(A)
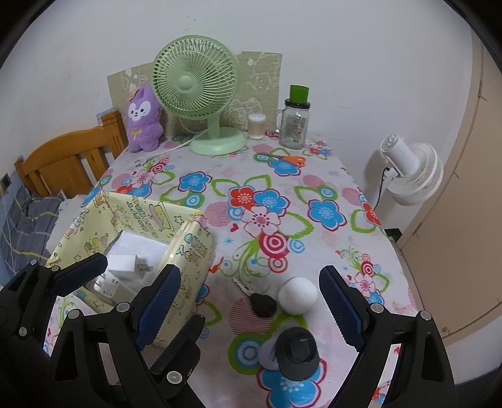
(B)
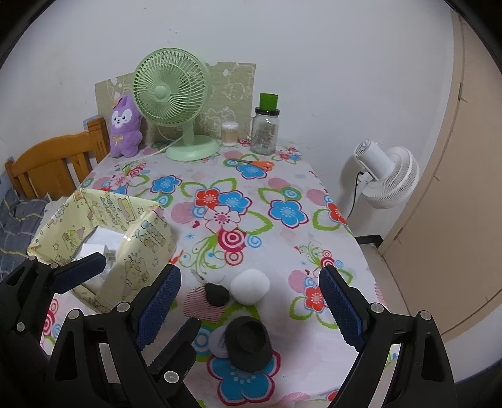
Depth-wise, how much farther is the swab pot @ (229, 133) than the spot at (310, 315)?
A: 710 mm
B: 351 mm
B

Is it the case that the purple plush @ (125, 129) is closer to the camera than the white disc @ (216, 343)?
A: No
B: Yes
A

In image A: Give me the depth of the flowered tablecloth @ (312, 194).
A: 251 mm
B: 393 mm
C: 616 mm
B

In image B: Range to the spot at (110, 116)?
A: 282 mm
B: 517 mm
B

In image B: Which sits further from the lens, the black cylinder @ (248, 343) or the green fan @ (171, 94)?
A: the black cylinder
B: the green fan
B

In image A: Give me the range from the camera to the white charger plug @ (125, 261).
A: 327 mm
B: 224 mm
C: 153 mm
B

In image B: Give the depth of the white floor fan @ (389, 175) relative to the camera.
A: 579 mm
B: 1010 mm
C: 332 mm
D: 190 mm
A

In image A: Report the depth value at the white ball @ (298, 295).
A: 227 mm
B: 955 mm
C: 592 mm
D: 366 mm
A

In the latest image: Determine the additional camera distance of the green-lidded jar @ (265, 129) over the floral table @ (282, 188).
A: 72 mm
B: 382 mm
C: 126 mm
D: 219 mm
A

